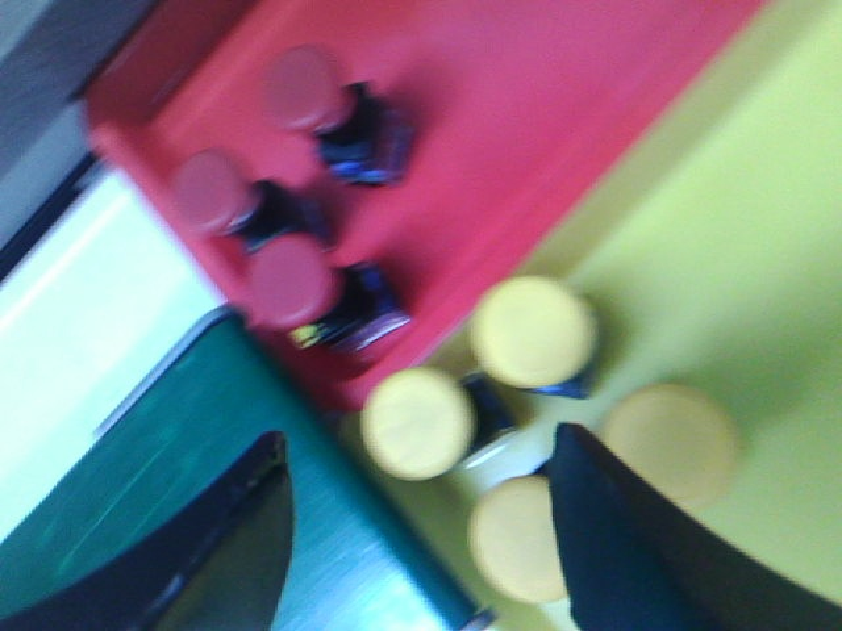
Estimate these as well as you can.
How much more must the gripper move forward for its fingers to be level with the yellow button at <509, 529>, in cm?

About 7.1 cm.

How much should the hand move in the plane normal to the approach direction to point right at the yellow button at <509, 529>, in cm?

Move 2.6 cm to the right and 7.0 cm down.

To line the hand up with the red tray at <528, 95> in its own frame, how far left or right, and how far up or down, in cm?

To center the red tray at <528, 95> on the tool axis, the gripper moves 4.9 cm to the right and 5.4 cm up.

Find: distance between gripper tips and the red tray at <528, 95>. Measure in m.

Estimated at 0.241 m.

